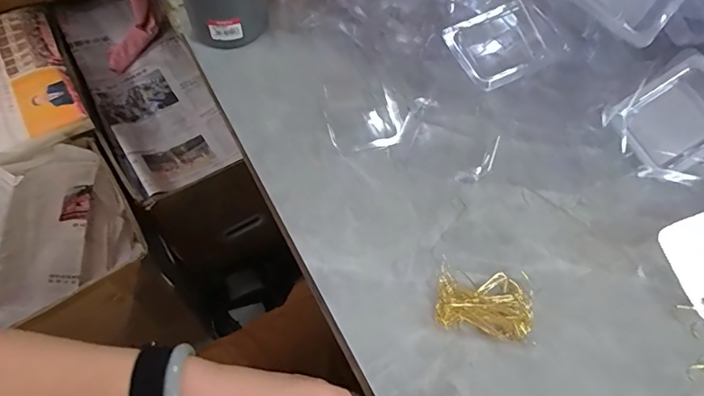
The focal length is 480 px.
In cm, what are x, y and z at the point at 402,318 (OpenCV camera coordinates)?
(3.9, 9.4, 37.2)

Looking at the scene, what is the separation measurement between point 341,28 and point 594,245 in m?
0.32

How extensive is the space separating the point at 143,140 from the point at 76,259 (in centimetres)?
34.9

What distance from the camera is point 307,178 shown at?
437 mm

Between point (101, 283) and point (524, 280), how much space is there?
0.63 m

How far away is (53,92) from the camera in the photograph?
0.85m

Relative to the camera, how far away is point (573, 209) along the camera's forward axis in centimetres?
42.5

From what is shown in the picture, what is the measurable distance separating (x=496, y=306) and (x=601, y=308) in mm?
88

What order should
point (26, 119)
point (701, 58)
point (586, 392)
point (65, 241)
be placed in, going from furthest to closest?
point (65, 241) → point (26, 119) → point (701, 58) → point (586, 392)

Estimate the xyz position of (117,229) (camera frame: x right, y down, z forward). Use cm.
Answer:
(-51.5, 7.0, 104.8)

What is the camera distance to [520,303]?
14.43 inches

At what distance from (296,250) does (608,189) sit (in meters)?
0.29

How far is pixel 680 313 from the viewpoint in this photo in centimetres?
37.5

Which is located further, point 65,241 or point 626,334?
point 65,241

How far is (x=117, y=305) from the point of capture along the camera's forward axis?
2.522 ft

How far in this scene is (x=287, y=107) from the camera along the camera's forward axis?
483mm

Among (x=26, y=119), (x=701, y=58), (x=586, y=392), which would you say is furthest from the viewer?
(x=26, y=119)

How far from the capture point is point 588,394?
349 millimetres

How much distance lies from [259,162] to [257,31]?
16.7cm

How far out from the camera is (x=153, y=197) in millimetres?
804

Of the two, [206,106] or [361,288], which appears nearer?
[361,288]

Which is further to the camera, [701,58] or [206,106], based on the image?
[206,106]

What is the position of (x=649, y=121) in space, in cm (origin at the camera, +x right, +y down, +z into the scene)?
(27.5, -7.1, 44.2)
